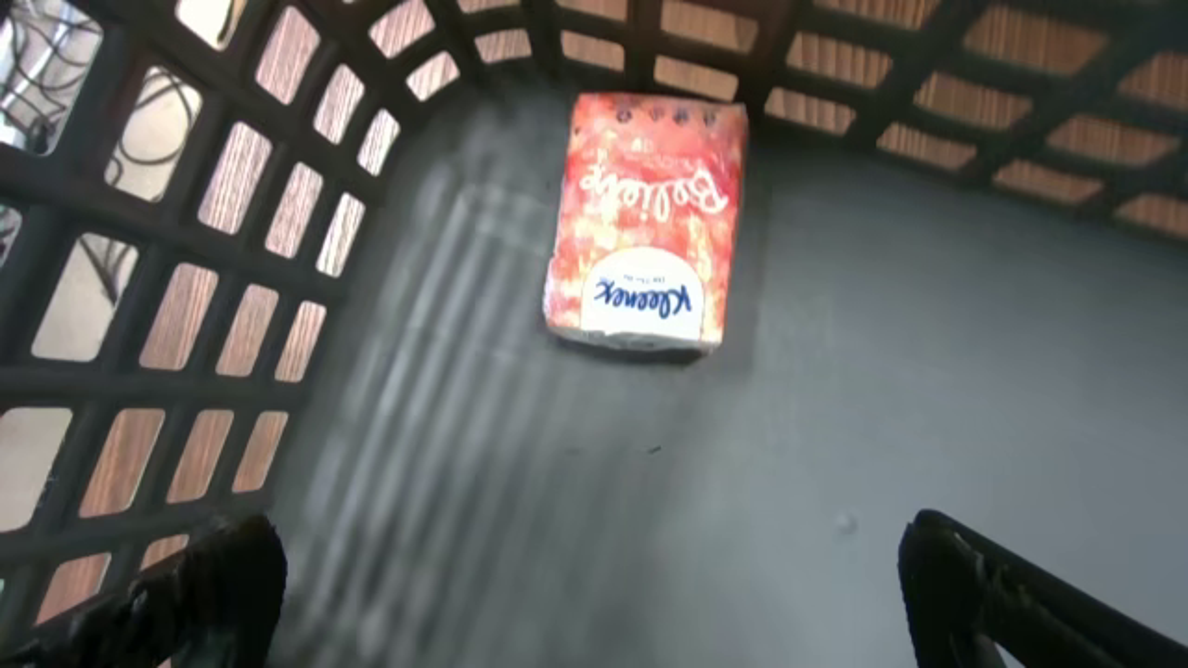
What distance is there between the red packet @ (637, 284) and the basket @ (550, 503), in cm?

7.6 centimetres.

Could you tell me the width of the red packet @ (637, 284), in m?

0.052 metres.

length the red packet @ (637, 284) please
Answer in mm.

78 millimetres.

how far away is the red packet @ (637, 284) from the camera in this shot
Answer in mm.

177 millimetres.

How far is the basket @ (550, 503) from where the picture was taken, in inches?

7.6 inches.

